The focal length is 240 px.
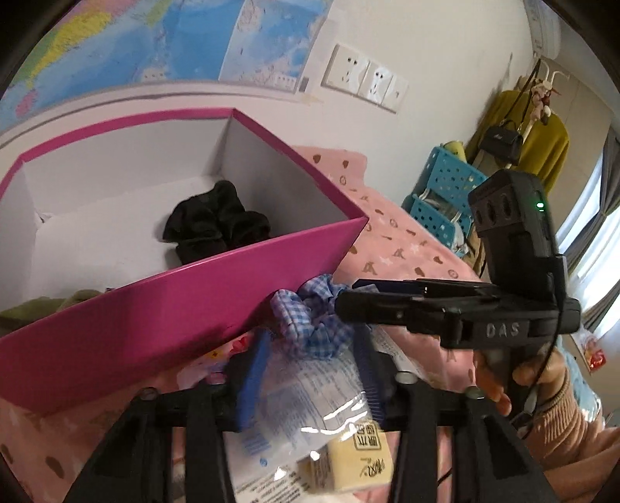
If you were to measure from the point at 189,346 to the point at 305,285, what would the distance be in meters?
0.09

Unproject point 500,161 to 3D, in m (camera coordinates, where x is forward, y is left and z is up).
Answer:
(0.742, -0.863, 0.498)

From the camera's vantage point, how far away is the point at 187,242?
0.18 meters

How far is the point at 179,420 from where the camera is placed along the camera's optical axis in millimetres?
61

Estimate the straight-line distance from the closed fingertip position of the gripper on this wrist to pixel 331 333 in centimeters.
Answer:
1.2

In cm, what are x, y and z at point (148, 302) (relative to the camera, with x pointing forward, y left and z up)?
(8.0, 6.5, -1.3)

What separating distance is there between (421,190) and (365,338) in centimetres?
86.8

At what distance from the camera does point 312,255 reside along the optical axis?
146 mm

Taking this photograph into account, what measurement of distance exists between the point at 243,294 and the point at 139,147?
23.0 centimetres

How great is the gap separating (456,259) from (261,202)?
0.35 metres

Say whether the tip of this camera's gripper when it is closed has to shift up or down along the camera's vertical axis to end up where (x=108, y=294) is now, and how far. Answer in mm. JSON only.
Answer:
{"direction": "up", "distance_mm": 26}

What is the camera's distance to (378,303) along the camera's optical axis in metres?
0.12

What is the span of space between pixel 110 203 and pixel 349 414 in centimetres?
31.8

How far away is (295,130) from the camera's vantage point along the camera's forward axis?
0.35m

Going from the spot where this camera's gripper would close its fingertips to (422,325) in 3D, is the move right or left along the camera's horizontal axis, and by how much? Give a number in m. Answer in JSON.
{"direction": "right", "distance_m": 0.056}

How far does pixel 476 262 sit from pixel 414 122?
30.03 inches

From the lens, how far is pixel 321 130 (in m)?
0.39

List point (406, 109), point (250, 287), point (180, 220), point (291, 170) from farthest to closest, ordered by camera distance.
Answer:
1. point (406, 109)
2. point (291, 170)
3. point (180, 220)
4. point (250, 287)

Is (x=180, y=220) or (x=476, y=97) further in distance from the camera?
(x=476, y=97)

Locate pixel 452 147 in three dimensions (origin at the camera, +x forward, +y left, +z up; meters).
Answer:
(0.645, -0.496, 0.433)

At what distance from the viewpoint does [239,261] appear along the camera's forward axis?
103 millimetres

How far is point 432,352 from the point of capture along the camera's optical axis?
0.22 meters

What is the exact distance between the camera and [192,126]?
0.22 metres

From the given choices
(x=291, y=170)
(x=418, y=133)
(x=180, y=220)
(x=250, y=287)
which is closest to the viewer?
(x=250, y=287)

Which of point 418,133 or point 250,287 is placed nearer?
point 250,287

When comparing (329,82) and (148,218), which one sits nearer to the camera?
(148,218)

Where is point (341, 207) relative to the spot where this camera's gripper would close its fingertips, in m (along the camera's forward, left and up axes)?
(0.042, -0.023, 0.082)
